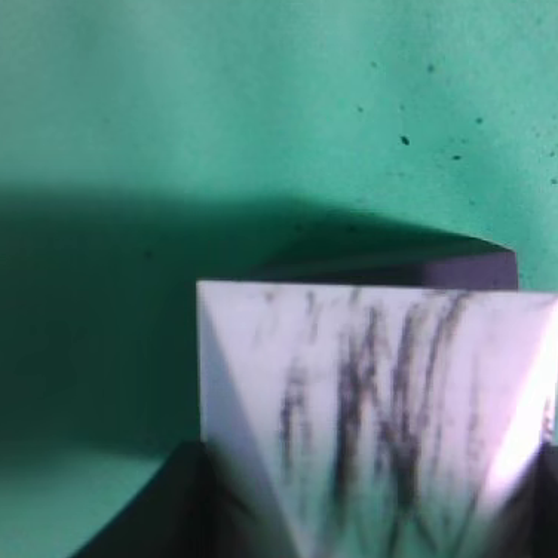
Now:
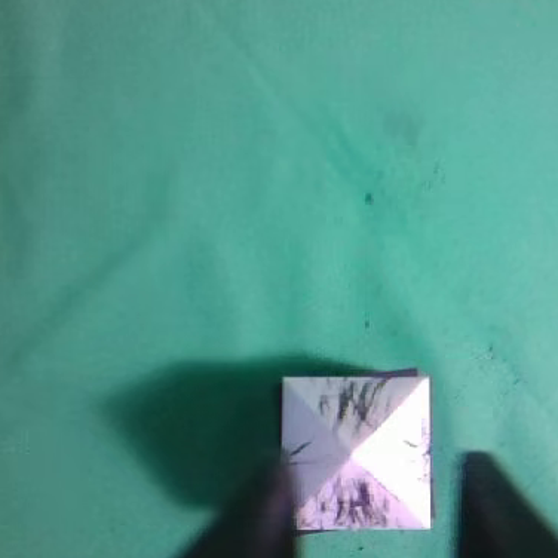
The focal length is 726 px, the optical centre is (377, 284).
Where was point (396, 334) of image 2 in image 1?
[461, 159]
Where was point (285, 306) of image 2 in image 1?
[255, 106]
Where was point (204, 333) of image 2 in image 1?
[111, 156]
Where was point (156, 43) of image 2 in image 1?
out of view
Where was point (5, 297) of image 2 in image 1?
out of view
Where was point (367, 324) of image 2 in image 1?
[406, 139]
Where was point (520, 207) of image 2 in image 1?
out of view
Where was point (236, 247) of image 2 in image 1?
out of view
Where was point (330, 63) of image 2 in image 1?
out of view
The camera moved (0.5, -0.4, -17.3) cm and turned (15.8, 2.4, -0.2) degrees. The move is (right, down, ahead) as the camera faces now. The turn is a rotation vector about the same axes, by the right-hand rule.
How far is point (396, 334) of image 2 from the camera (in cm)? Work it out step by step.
Same point in image 1: (461, 159)
Lens distortion: small
Corrected for the turn = (461, 159) rotated by (-15.8, -2.4, 0.2) degrees = (430, 361)
Parallax in x = 430 - 396 = 34 px
Pixels from centre = 430 - 377 = 53 px
Depth = (focal length * move right - pixels from centre * move ahead) / parallax = (726 * 0.5 - 53 * (-17.3)) / 34 = (363 - (-916.9)) / 34 = 1279.9 / 34 = 37.6 cm
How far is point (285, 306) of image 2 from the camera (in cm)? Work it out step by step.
Same point in image 1: (255, 106)
Lens distortion: small
Corrected for the turn = (255, 106) rotated by (-15.8, -2.4, 0.2) degrees = (228, 309)
Parallax in x = 228 - 285 = -57 px
Pixels from centre = 228 - 377 = -149 px
Depth = (focal length * move right - pixels from centre * move ahead) / parallax = (726 * 0.5 - (-149) * (-17.3)) / (-57) = (363 - 2577.7) / (-57) = -2214.7 / (-57) = 38.9 cm
